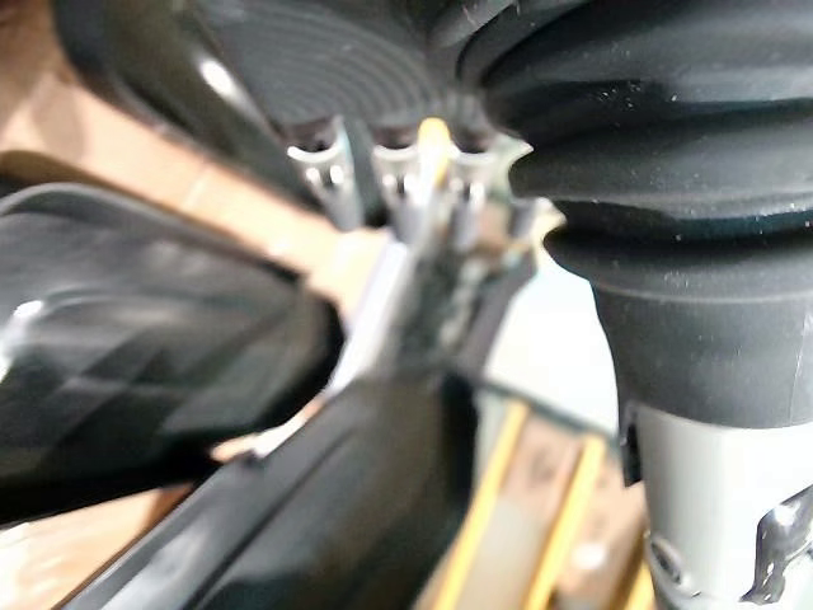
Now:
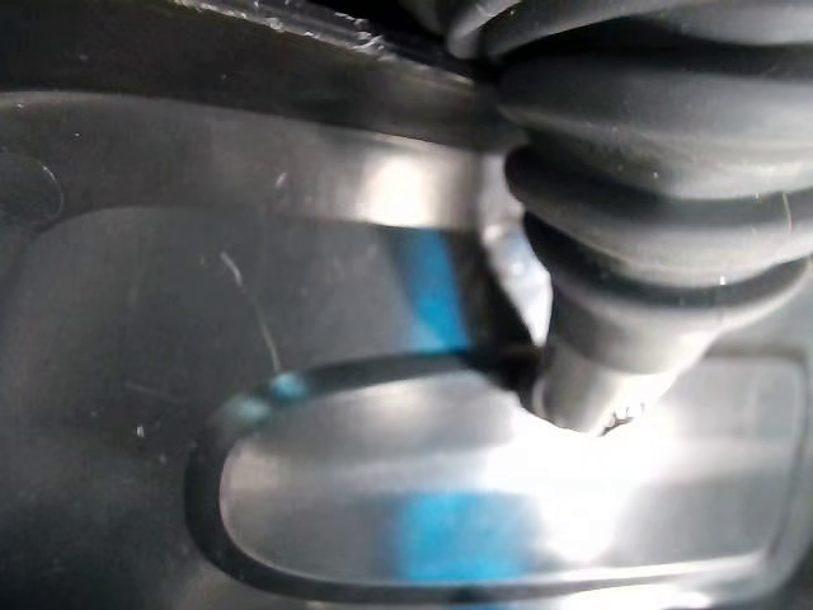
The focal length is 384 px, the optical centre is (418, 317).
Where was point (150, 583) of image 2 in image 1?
out of view
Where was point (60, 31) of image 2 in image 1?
out of view
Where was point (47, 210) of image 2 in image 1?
out of view
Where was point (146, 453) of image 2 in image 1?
out of view
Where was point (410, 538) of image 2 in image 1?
out of view
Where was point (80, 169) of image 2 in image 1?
out of view
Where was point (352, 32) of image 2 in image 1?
out of view
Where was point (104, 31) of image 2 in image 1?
out of view
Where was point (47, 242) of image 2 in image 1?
out of view
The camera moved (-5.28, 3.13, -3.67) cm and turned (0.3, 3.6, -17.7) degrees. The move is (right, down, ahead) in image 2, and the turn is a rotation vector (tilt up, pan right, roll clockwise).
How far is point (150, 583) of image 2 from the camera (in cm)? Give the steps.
In image 1: out of view, so can't triangulate
Estimated depth: about 11.1 cm
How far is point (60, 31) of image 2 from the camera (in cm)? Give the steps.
In image 1: out of view, so can't triangulate
Estimated depth: about 7.5 cm
